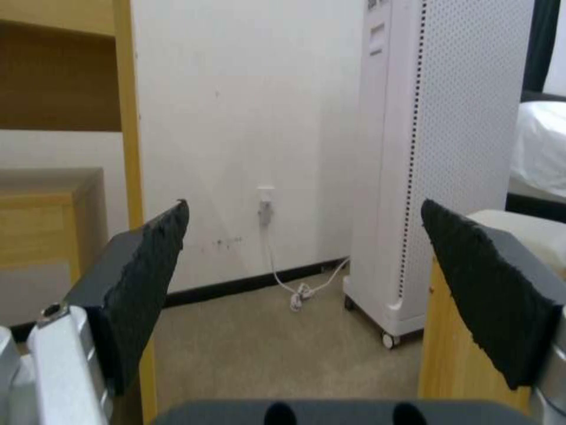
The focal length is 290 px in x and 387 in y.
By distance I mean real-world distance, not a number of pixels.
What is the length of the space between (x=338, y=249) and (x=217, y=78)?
3.036 feet

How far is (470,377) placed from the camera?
0.673 metres

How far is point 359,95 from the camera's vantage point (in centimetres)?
110.8

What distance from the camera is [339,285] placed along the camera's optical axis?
146.6 centimetres

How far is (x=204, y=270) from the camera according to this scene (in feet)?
4.223

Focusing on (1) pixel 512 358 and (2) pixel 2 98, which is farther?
(2) pixel 2 98

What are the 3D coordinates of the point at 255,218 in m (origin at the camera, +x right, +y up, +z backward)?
(-0.138, -0.016, -1.360)

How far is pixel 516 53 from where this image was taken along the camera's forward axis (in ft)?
3.260

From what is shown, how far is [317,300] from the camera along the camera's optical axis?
1.345 m

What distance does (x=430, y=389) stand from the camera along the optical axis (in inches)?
29.63

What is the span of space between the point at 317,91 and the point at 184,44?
635 mm

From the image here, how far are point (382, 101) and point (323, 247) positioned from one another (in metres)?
0.722

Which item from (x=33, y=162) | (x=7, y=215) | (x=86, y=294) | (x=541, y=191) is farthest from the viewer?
(x=541, y=191)

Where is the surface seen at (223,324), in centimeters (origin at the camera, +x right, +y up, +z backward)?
(-24.8, -33.3, -115.3)

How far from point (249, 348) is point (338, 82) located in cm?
105.2

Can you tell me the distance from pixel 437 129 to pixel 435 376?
1.876 feet

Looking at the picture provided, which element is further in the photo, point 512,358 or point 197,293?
point 197,293

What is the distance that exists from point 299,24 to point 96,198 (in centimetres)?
103.6

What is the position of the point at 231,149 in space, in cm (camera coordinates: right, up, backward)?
(-23.6, 21.5, -126.4)

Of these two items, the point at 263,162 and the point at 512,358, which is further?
the point at 263,162

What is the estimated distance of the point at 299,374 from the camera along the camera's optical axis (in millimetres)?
935

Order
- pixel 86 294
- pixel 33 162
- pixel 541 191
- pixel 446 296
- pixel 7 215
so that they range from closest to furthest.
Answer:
pixel 86 294 → pixel 7 215 → pixel 446 296 → pixel 33 162 → pixel 541 191

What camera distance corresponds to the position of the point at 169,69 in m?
1.115
